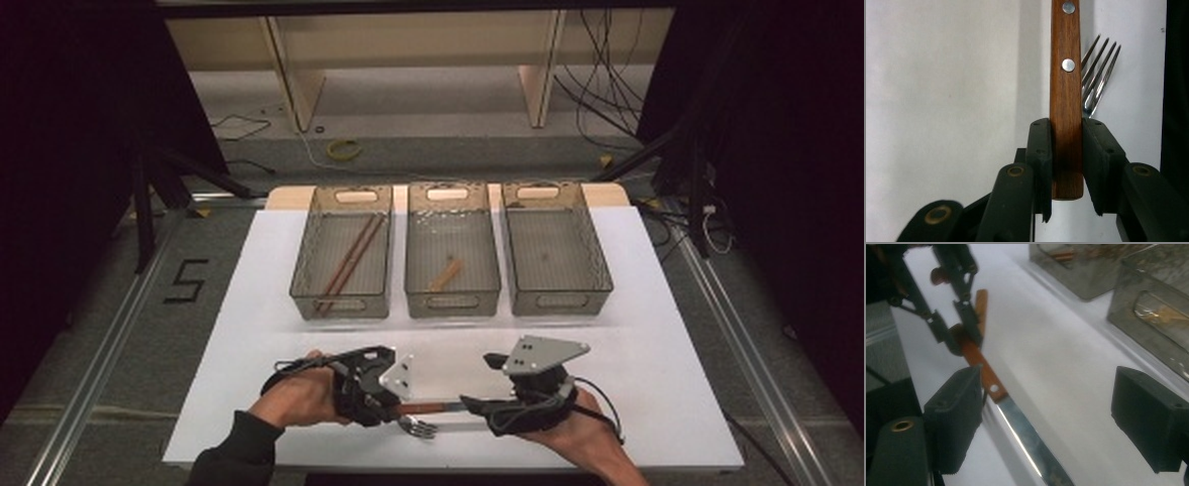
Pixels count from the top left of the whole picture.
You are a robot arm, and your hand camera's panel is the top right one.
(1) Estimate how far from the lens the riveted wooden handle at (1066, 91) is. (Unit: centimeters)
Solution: about 8.4 centimeters
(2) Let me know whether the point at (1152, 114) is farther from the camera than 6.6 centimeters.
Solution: yes
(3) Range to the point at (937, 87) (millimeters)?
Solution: about 158 millimeters
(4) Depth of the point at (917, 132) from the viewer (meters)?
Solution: about 0.159 meters
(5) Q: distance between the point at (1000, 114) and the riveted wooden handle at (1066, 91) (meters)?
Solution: about 0.074 meters
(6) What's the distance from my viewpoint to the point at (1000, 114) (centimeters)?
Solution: about 15.0 centimeters
